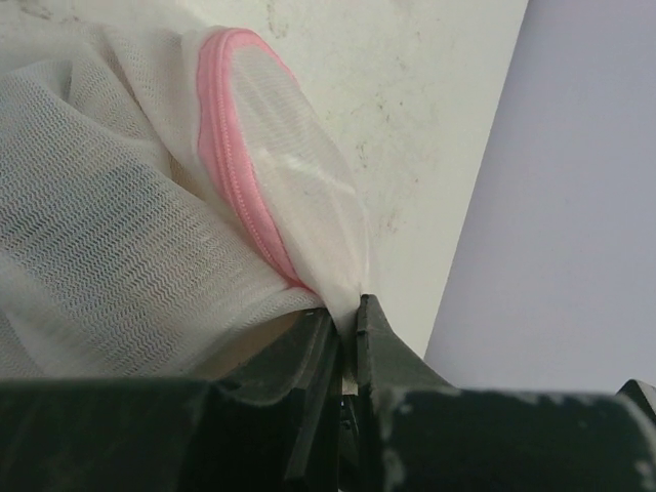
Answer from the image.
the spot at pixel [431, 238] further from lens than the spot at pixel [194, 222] yes
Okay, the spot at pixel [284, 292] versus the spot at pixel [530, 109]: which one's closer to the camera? the spot at pixel [284, 292]
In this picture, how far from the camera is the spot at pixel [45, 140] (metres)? 0.124 meters
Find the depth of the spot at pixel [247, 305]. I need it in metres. 0.117 meters
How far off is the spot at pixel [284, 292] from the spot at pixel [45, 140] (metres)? 0.076 meters
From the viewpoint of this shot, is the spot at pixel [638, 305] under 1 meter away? yes
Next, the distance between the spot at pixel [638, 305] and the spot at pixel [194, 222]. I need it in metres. 0.697 meters
